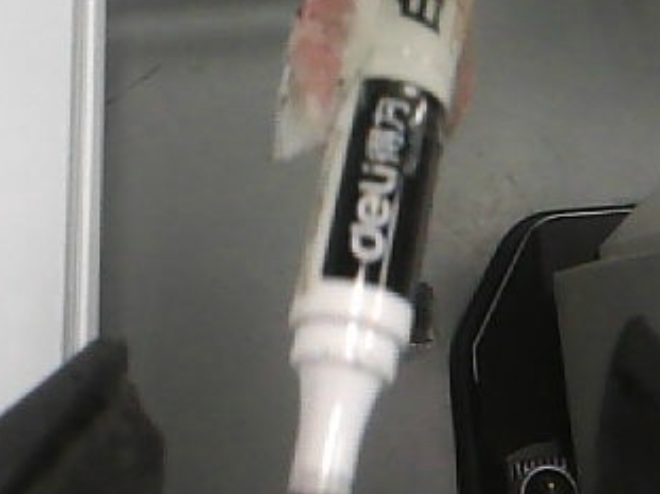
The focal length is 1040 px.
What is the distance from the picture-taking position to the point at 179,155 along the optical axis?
3.950ft

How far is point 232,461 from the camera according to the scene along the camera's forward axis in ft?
3.68

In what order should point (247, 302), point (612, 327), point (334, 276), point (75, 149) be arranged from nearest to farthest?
1. point (334, 276)
2. point (75, 149)
3. point (612, 327)
4. point (247, 302)

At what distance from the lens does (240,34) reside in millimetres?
1238

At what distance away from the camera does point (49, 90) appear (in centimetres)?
45.6

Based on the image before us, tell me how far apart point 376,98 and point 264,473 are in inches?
40.18

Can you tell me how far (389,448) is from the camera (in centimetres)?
111.5

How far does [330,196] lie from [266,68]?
3.675ft

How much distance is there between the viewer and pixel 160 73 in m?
1.23

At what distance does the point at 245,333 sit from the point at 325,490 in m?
1.05

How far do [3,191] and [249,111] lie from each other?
31.50 inches

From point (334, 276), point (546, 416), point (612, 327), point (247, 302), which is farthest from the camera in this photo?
point (247, 302)

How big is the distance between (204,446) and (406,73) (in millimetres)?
1030

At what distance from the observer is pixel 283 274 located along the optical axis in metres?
1.17

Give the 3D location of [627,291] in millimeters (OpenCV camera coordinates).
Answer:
(229, 34, 798)

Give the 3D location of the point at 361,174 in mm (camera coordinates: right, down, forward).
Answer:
(4, -9, 128)

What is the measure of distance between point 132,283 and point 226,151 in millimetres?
182

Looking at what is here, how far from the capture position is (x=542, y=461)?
36.65 inches

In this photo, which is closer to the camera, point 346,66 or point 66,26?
point 346,66

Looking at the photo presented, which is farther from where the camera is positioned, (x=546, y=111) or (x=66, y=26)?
(x=546, y=111)

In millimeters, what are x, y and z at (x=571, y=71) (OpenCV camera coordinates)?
(285, -207, 1202)

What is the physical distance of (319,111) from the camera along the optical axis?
14.3 cm
